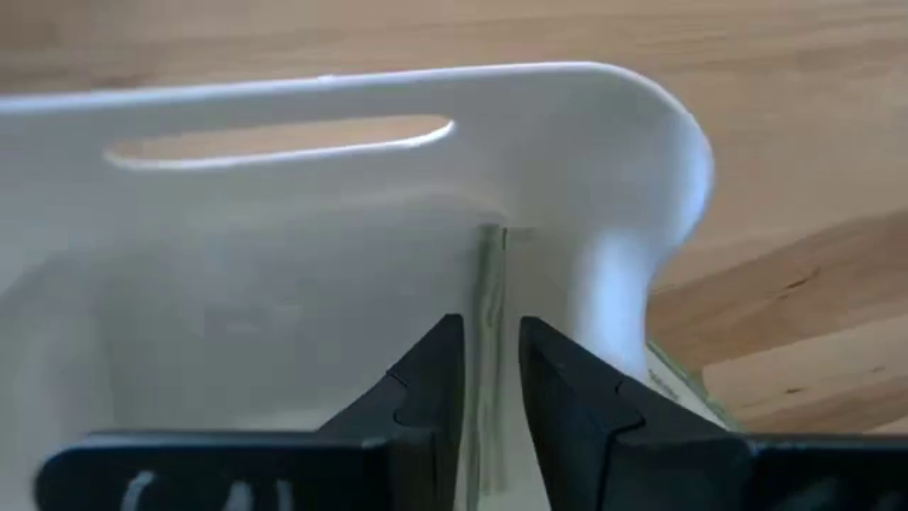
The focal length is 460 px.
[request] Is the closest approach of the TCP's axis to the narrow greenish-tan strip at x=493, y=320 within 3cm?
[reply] yes
